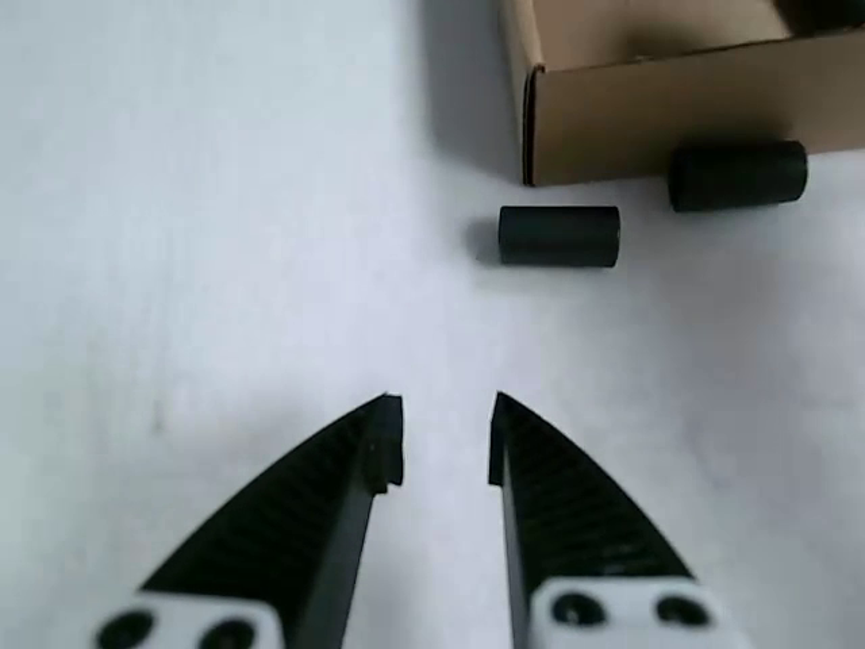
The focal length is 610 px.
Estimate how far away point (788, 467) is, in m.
0.157
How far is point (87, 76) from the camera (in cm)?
24.7
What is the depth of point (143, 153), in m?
0.226
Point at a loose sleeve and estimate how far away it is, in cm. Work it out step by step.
Position in the image: (560, 235)
Edges: (498, 236), (619, 236)
Span in pixels = 619 - 498 = 121 px
Physical span: about 3.5 cm
Depth = focal length * physical span / span in pixels = 610 * 3.5 / 121 = 17.6 cm
